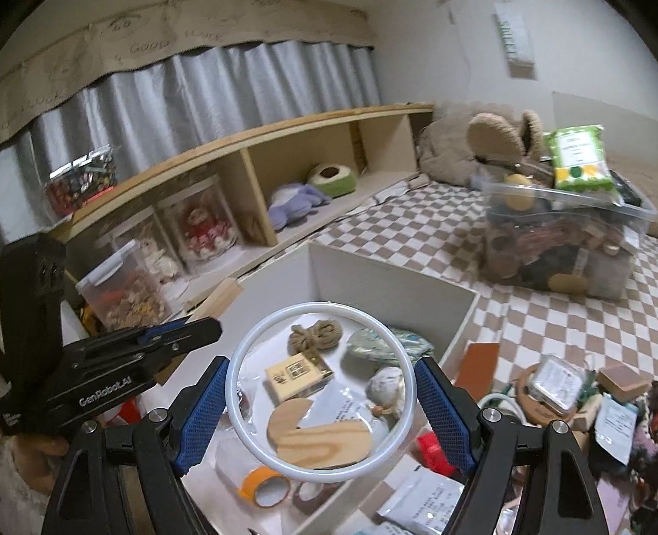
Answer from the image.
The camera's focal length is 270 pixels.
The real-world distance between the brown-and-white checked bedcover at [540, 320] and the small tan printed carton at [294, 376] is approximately 38.9 centimeters.
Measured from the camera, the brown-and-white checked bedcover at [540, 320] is 33.0 centimeters away.
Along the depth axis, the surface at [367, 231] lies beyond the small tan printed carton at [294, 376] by 37.2 centimeters.
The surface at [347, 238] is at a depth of 65.9 centimeters.
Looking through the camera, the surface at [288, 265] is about 39.4 centimeters away.
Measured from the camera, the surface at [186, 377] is 30.3 centimeters away.
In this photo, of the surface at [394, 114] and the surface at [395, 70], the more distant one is the surface at [395, 70].
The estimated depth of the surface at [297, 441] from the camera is 21.5 centimeters.
